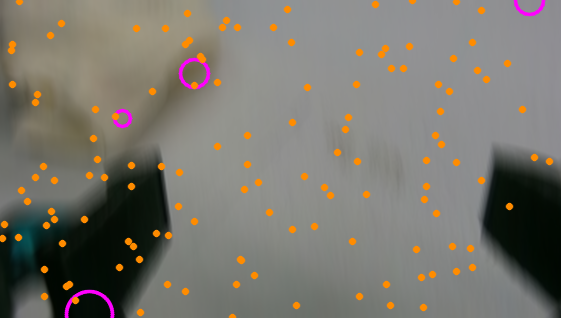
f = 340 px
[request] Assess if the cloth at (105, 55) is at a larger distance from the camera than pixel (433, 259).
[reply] Yes.
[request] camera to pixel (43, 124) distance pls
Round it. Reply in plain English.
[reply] Close to 20 cm.
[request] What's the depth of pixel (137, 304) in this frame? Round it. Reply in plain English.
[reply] Its depth is about 15 cm.
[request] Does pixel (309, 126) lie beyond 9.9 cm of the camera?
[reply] Yes.
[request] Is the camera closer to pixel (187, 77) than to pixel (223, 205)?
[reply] No.
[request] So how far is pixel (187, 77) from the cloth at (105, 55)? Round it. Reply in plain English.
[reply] I get 7 cm.
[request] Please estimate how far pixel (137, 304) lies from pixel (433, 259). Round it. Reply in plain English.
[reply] They're about 13 cm apart.
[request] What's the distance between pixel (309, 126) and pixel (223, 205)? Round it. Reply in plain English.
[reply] It comes to 7 cm.
